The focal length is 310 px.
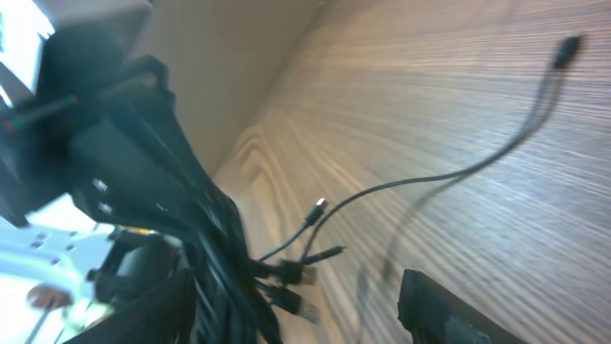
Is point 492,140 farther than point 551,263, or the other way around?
point 492,140

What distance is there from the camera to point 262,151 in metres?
0.643

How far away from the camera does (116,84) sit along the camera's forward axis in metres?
0.157

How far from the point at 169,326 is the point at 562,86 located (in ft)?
0.837

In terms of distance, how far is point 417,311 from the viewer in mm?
83

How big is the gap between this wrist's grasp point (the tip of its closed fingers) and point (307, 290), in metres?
0.230

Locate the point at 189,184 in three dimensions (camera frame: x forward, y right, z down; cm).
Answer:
(15.1, -5.5, 0.7)

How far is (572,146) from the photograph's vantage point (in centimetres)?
17.8

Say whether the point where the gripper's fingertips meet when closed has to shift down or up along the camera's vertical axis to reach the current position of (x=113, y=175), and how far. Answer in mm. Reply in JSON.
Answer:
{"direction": "up", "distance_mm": 33}

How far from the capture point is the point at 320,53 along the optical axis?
0.637 metres

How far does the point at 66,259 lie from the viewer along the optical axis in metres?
0.311

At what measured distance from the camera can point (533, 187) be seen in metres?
0.185

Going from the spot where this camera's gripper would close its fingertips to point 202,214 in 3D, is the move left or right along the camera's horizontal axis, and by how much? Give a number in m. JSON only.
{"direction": "left", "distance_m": 0.048}

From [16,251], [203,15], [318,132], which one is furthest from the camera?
[203,15]

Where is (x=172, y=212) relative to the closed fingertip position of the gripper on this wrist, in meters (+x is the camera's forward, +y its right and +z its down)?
(0.054, -0.062, -0.015)

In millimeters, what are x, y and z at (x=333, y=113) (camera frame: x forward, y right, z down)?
(454, 46, -85)

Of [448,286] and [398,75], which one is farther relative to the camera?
[398,75]

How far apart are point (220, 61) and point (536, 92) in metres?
0.737

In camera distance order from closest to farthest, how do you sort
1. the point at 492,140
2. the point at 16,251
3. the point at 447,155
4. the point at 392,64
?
the point at 492,140 → the point at 447,155 → the point at 16,251 → the point at 392,64

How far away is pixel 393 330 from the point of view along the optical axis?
0.214 m

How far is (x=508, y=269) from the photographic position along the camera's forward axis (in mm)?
175

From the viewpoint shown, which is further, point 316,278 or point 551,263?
point 316,278

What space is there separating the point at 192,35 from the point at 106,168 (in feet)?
2.420

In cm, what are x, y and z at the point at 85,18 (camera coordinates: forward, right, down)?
(10.2, -7.2, -5.1)

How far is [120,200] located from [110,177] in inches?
0.86

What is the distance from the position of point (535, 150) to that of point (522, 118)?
1.13 inches

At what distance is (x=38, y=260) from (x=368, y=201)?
1.079 ft
